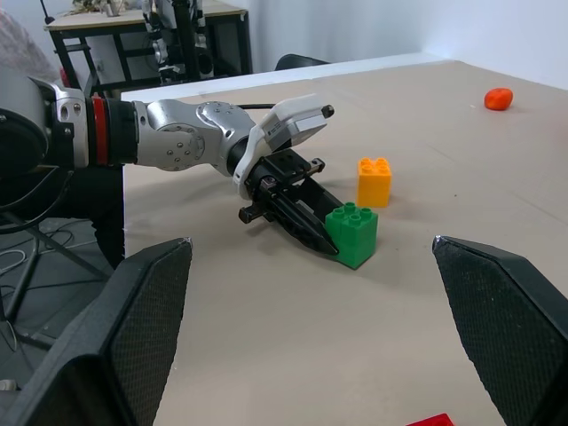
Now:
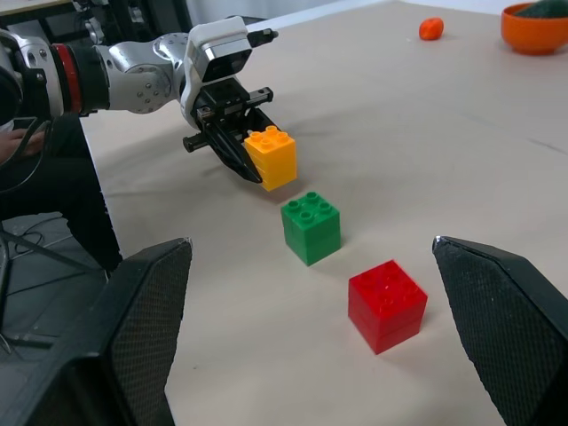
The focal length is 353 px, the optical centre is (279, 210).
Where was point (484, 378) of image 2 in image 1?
on the gripper
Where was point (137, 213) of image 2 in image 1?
hidden
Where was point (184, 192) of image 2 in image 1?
[207, 247]
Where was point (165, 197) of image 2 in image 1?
hidden
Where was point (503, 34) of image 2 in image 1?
out of view
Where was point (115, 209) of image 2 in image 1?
hidden
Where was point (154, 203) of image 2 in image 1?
hidden
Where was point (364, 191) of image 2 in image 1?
[408, 286]
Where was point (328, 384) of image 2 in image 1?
out of view
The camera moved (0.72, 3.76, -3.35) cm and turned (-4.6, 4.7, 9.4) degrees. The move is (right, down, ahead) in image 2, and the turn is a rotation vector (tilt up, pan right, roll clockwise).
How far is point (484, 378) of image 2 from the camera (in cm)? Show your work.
In image 1: it moves with the camera, so can't triangulate
Depth ≈ 7.8 cm
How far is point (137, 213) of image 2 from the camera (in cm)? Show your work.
In image 1: hidden, so can't triangulate
Depth ≈ 32.3 cm
